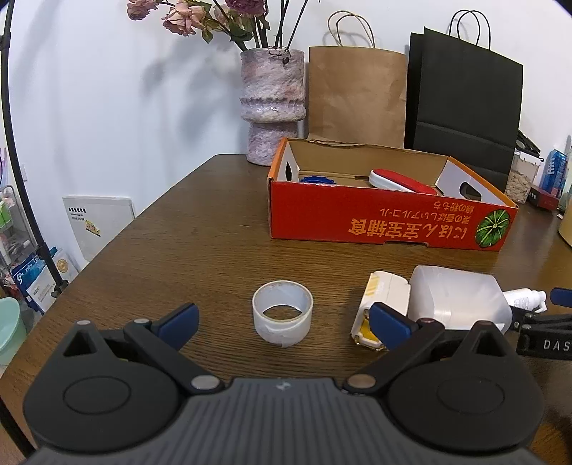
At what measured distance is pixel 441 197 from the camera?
0.824 ft

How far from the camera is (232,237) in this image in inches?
11.94

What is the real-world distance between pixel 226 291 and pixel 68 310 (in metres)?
0.17

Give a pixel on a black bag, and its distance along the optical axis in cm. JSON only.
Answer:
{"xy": [465, 104], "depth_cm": 38.2}

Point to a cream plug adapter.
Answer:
(384, 299)

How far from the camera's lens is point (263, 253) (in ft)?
0.92

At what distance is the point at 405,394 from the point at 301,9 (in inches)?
24.53

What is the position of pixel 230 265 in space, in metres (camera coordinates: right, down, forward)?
(-0.054, 0.027, 0.261)

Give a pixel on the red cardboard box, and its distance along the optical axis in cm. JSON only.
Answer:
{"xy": [379, 224], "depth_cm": 27.8}

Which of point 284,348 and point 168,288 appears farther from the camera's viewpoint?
point 168,288

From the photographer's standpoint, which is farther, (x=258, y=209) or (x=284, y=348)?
(x=258, y=209)

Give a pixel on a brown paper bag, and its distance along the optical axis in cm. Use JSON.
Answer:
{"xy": [358, 97], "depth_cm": 46.2}

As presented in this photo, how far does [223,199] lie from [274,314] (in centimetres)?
23.4

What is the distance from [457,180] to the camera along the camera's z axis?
0.40 meters

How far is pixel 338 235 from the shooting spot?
29.1cm

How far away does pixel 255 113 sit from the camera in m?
0.46

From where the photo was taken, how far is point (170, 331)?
102mm

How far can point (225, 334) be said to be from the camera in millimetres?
190

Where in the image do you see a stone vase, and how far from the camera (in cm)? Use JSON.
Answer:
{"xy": [272, 104], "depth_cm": 44.6}

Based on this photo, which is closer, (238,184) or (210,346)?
(210,346)

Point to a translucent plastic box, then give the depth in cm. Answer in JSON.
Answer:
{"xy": [458, 300], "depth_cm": 16.4}

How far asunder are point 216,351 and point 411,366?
5.76 inches

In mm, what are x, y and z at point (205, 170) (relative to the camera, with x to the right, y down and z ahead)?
(-161, -138, 510)
